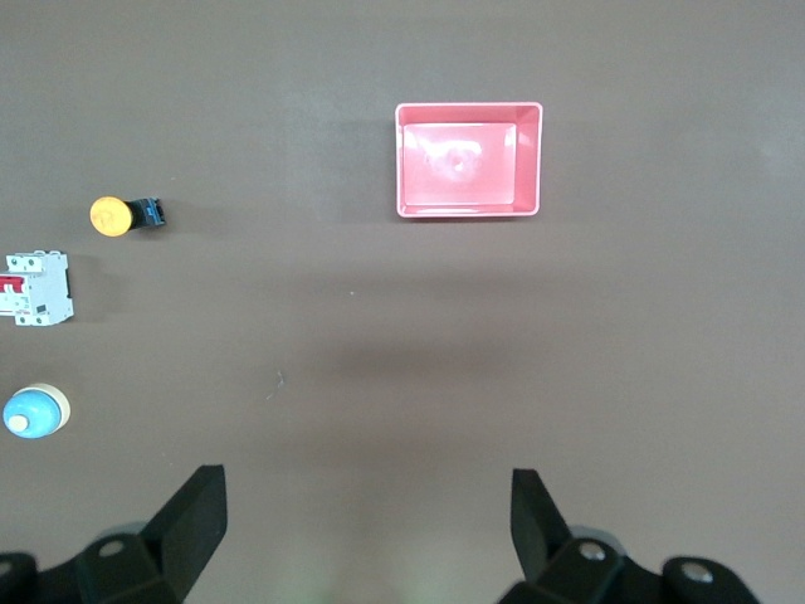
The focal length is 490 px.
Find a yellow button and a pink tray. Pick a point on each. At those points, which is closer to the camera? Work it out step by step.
Yellow button: pixel (110, 214), depth ≈ 47.5 cm
Pink tray: pixel (468, 156), depth ≈ 54.6 cm
Comparison: 47.5 < 54.6
Closer to the camera: yellow button
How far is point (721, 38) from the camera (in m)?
0.529
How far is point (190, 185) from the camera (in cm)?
54.6
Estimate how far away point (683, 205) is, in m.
0.567
